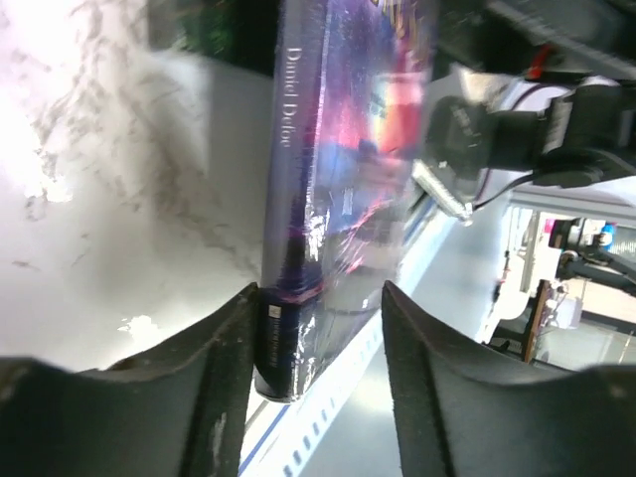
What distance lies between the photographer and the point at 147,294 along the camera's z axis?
140mm

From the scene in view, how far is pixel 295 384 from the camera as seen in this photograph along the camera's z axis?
0.13m

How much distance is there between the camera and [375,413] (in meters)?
0.36

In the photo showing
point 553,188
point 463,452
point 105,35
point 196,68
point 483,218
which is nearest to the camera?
point 463,452

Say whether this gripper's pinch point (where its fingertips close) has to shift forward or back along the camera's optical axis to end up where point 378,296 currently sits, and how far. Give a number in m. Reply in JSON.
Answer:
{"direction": "forward", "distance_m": 0.043}

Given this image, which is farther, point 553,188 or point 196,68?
point 553,188

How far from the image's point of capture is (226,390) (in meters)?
0.10

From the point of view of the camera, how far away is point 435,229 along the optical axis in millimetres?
401

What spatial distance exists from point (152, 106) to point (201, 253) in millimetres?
58

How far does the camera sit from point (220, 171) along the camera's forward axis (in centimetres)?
15.6

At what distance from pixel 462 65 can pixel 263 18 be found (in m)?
0.18

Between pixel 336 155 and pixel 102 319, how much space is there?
0.10m

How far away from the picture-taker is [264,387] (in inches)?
5.09

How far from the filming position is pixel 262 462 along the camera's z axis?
220mm

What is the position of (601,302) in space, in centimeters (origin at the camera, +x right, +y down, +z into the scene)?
(274.0, 61.3, 378.9)

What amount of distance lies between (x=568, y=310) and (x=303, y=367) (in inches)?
159.68

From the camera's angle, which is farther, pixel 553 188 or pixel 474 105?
pixel 553 188

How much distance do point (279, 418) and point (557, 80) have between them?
265 millimetres

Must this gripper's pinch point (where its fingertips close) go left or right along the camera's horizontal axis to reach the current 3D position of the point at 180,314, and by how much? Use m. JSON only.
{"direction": "left", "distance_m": 0.055}

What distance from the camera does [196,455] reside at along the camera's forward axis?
76 millimetres

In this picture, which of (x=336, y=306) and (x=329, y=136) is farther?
(x=336, y=306)

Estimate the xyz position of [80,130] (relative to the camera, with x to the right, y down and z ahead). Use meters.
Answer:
(-0.069, -0.031, 0.110)

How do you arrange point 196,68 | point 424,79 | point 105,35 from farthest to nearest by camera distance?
point 424,79 → point 196,68 → point 105,35

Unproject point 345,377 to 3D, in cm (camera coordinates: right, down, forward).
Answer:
(1.6, 10.2, 28.9)

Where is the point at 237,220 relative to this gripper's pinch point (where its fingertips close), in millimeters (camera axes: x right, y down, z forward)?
(-36, -27, 20)

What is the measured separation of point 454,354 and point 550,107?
38.2cm

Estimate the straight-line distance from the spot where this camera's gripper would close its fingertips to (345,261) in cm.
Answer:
1.5
